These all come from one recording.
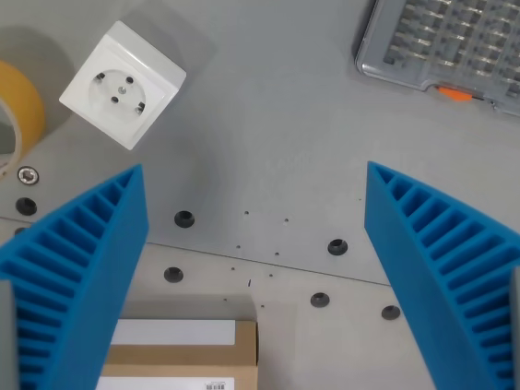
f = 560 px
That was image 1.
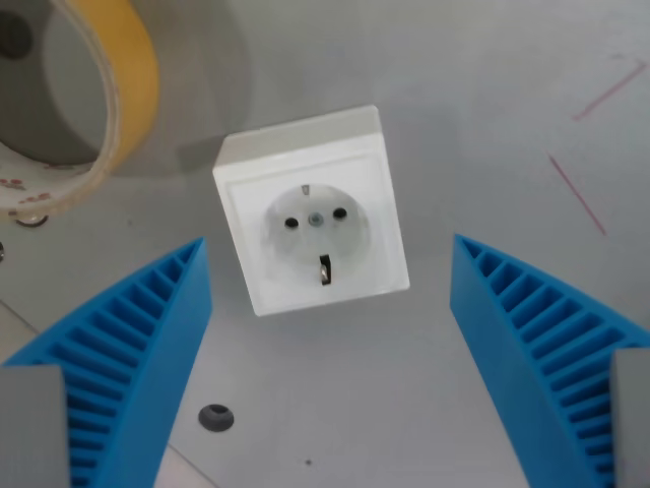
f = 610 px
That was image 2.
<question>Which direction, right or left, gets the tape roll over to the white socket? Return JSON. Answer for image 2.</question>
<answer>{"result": "right"}</answer>
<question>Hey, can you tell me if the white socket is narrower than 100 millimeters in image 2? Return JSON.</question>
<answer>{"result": true}</answer>
